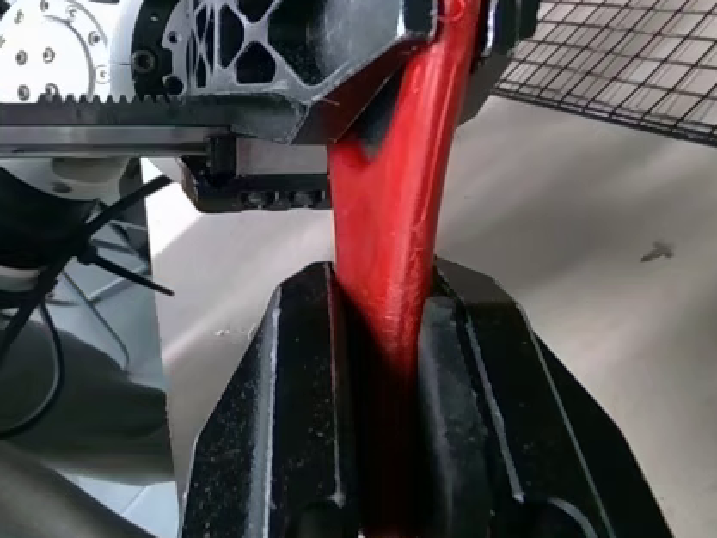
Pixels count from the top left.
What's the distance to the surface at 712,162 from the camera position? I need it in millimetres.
208 millimetres
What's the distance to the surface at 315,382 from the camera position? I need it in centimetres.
6.6 centimetres
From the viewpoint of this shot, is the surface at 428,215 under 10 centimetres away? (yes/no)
Yes
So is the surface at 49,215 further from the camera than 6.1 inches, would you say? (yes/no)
Yes
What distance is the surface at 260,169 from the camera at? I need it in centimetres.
13.4 centimetres
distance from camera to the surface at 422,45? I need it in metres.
0.067 metres
